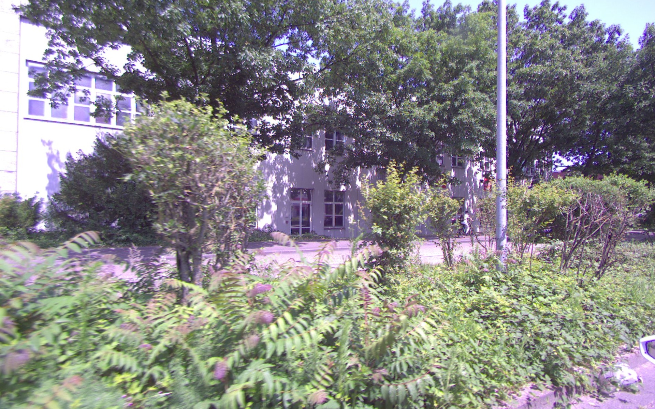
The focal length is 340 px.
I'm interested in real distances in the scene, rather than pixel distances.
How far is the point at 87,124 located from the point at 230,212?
21.1 m

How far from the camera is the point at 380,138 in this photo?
58.6 feet

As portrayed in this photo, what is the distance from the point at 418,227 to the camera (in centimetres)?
442

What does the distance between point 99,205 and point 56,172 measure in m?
2.58

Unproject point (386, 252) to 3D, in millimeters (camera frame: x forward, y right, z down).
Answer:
(4160, 698, 538)

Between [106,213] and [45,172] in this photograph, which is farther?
[45,172]

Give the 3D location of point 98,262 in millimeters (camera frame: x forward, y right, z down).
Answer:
(10236, -7044, 1631)

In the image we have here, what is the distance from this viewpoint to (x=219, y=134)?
2.75 meters

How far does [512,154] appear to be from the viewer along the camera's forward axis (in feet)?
85.0

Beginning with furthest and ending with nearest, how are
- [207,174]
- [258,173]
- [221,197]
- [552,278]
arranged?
1. [552,278]
2. [221,197]
3. [258,173]
4. [207,174]

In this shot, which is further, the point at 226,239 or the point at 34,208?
the point at 34,208

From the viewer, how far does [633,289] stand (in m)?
4.24

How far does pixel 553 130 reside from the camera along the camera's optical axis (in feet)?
77.3

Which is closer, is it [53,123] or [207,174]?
[207,174]

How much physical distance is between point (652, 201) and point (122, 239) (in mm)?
18996

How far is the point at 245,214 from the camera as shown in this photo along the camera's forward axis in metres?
3.62

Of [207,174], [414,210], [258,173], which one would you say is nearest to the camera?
[207,174]

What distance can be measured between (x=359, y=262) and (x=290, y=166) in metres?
22.2

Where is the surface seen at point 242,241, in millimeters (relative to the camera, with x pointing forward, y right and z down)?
(3789, -990, 376)

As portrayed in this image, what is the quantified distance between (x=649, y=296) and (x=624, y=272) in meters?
2.28

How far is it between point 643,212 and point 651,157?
94.5 ft

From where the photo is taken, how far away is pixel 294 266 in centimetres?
921

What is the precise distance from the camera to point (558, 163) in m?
35.8
